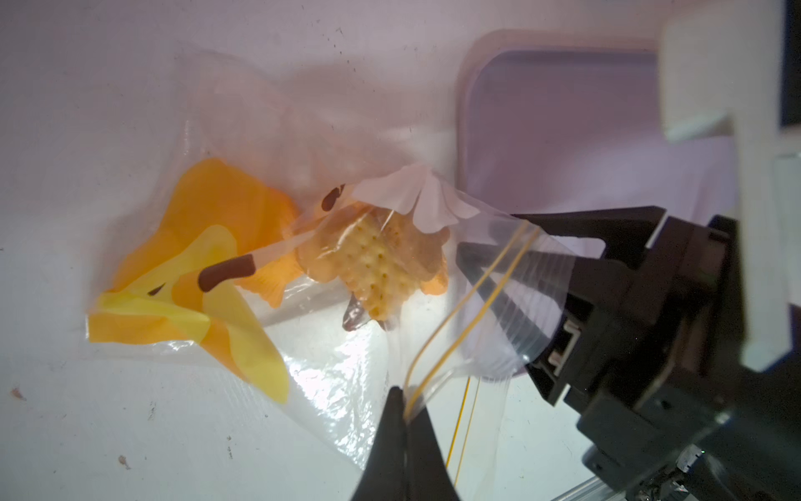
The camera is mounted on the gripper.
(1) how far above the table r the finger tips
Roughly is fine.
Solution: About 98 millimetres
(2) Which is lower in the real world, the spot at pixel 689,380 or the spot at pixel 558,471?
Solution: The spot at pixel 558,471
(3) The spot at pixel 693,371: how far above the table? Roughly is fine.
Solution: About 130 millimetres
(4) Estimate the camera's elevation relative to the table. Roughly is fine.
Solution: About 172 millimetres
